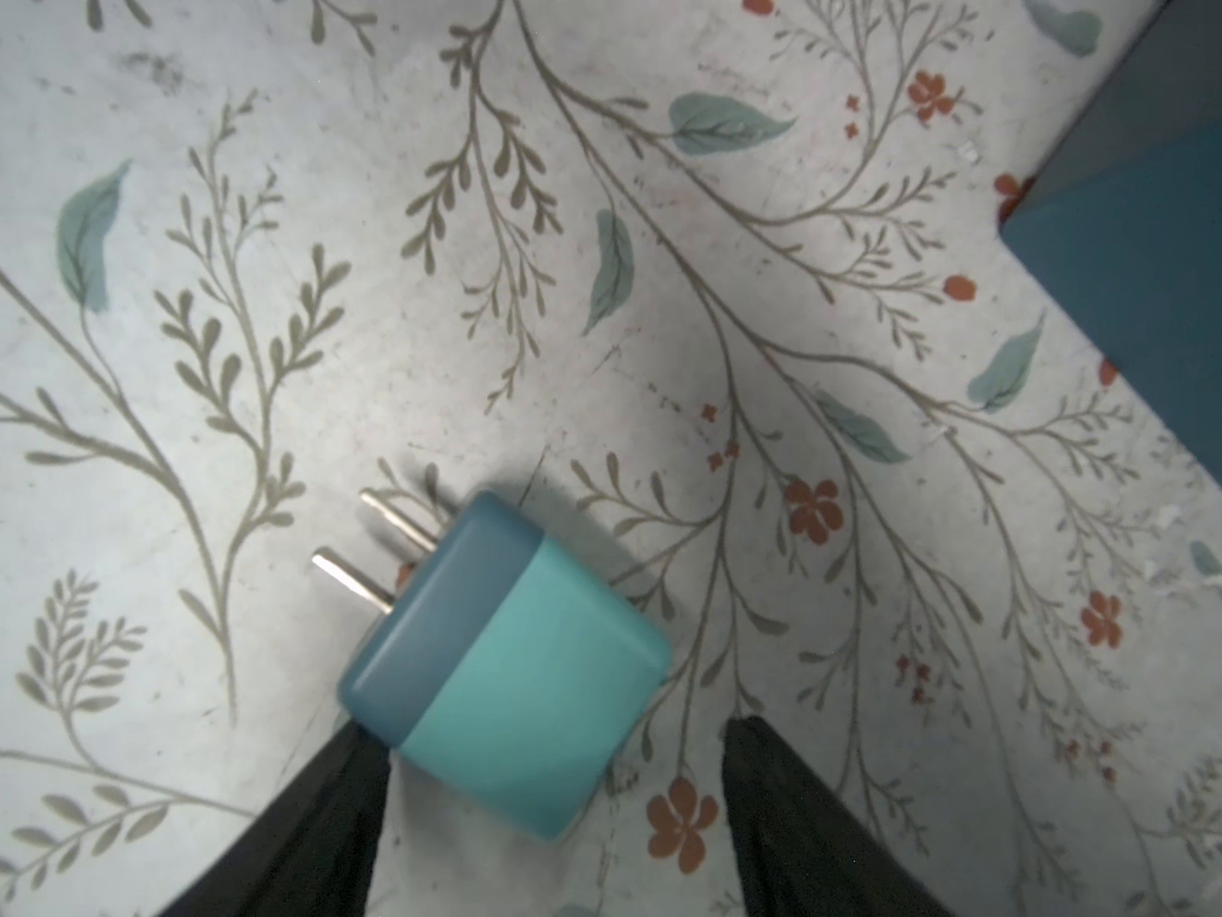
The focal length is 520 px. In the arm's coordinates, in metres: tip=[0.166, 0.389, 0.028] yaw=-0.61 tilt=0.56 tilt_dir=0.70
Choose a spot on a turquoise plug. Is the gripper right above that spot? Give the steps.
Turquoise plug: pixel (511, 666)
Where the gripper would land: (569, 745)
Gap right in the picture ~ -0.011 m
Gap up in the picture ~ 0.016 m
Picture right, in the arm's axes = (cos(yaw), sin(yaw)) = (cos(-0.61), sin(-0.61)) = (0.820, -0.573)
Picture up, in the arm's axes = (-sin(yaw), cos(yaw)) = (0.573, 0.820)
Move = gap right * picture right + gap up * picture up = -0.011 * (0.820, -0.573) + 0.016 * (0.573, 0.820) = (0.000, 0.019) m
Target = tip + move = (0.166, 0.389) + (0.000, 0.019) = (0.166, 0.408) m
Length of the move = sqrt(0.000**2 + 0.019**2) = 0.019 m
Lined up (within 0.02 m)? 0.019 < 0.02, so yes
